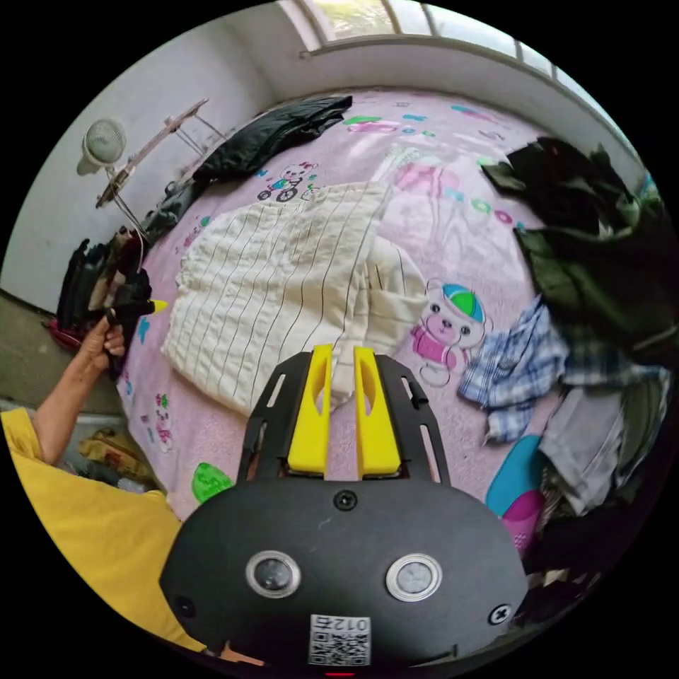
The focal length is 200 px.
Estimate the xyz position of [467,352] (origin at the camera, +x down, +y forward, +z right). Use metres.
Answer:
(0.006, 0.226, 0.161)

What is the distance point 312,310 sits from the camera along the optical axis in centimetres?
24.6

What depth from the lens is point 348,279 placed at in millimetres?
213

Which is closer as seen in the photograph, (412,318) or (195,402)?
(412,318)

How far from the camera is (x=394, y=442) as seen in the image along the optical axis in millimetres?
67

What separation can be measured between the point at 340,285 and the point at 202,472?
39.7 centimetres

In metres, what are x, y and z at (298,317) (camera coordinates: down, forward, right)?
(-0.039, 0.253, -0.055)

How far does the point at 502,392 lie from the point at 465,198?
1.155 ft

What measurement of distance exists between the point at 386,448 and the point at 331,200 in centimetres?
31.2

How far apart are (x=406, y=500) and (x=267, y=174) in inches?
28.36

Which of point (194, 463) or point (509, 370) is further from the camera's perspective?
point (194, 463)

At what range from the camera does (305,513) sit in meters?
0.040

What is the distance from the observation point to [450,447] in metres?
0.207

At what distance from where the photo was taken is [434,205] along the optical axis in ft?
0.925

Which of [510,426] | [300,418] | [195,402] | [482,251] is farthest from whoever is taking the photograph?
[195,402]

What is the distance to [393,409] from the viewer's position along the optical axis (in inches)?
3.11

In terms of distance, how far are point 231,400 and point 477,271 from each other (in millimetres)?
399

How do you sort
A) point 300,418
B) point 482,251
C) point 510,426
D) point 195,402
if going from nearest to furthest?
point 300,418 → point 510,426 → point 482,251 → point 195,402

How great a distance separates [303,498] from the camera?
4.4 centimetres

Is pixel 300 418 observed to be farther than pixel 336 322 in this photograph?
No

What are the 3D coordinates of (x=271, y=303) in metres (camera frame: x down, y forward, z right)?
(-0.064, 0.276, -0.103)

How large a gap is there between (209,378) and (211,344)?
2.13 inches

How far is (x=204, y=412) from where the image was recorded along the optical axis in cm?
30.1
